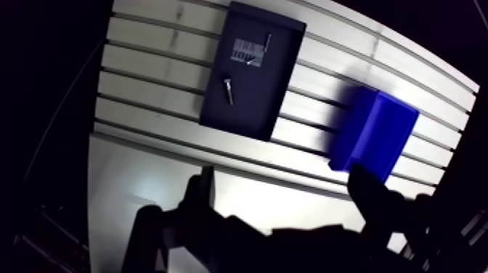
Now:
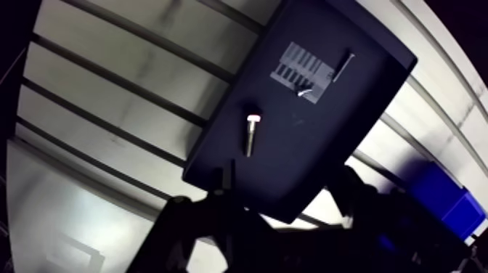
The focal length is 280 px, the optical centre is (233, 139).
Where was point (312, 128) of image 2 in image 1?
[263, 81]
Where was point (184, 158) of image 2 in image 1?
[198, 116]
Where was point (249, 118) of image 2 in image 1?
[225, 81]
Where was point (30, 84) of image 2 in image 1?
[102, 95]
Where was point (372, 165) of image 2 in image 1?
[315, 97]
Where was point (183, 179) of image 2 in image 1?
[199, 124]
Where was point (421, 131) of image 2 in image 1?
[342, 67]
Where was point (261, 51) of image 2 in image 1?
[223, 47]
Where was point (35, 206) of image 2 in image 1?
[109, 177]
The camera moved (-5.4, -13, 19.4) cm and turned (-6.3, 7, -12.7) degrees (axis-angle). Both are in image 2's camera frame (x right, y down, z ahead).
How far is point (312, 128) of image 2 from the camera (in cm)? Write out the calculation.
Same point in image 1: (263, 81)
Lens distortion: small
Without the rotation = (263, 81) rotated by (6.3, -7, 12.7) degrees = (245, 53)
Shift in y = 53 - 128 = -75 px
Pixels from centre = 53 - 139 = -86 px
Depth = (focal length * move down - pixels from centre * move ahead) / shift = (280 * (-13) - (-86) * 19.4) / (-75) = (-3640 - (-1668.4)) / (-75) = -1971.6 / (-75) = 26.3 cm
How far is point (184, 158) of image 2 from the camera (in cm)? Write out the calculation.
Same point in image 1: (198, 116)
Lens distortion: small
Without the rotation = (198, 116) rotated by (6.3, -7, 12.7) degrees = (172, 73)
Shift in y = 73 - 158 = -85 px
Pixels from centre = 73 - 139 = -66 px
Depth = (focal length * move down - pixels from centre * move ahead) / shift = (280 * (-13) - (-66) * 19.4) / (-85) = (-3640 - (-1280.4)) / (-85) = -2359.6 / (-85) = 27.8 cm
